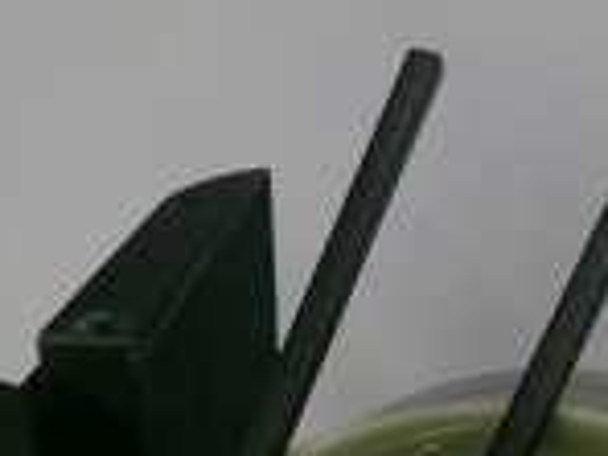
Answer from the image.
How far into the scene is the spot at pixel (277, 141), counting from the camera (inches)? 9.6 in.
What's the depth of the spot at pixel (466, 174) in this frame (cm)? 22.6 cm.
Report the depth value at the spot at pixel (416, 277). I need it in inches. 8.5 in.
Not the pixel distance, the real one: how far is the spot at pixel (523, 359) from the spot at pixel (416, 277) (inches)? 1.3 in.
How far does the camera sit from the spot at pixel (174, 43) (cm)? 26.8 cm.
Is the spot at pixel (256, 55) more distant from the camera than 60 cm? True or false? False.
